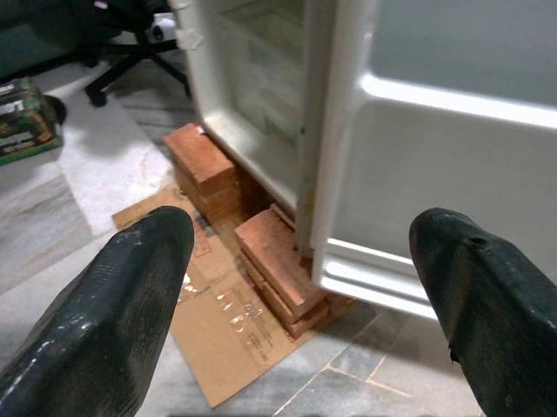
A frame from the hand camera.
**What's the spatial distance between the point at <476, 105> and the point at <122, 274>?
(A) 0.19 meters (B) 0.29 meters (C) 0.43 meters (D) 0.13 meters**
B

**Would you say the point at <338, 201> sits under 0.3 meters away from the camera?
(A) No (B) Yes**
A

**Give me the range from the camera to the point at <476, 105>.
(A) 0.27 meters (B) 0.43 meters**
A

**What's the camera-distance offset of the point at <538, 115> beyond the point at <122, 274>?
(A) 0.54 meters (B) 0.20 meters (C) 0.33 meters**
B

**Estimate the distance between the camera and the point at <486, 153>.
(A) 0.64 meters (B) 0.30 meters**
B

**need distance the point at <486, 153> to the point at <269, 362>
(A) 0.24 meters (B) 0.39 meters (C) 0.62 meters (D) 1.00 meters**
C

